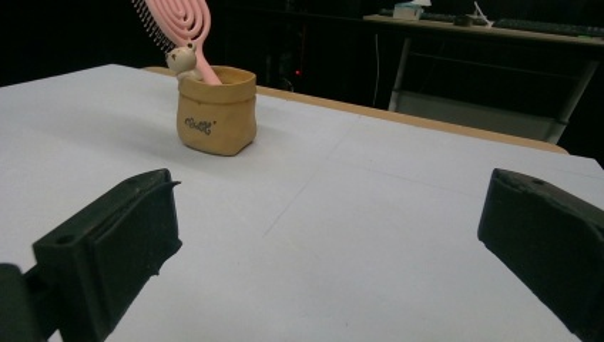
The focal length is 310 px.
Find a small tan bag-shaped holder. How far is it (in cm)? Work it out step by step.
Position in the image: (217, 128)
Edges: (178, 110), (254, 110)
Span in pixels = 254 - 178 = 76 px
Real span ~ 7.6 cm
Depth = focal length * real span / span in pixels = 310 * 7.6 / 76 = 31.0 cm
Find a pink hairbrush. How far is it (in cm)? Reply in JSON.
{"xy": [177, 20], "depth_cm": 30.2}
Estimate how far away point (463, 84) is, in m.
1.50
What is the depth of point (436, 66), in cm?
152.4
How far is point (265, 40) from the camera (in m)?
1.71
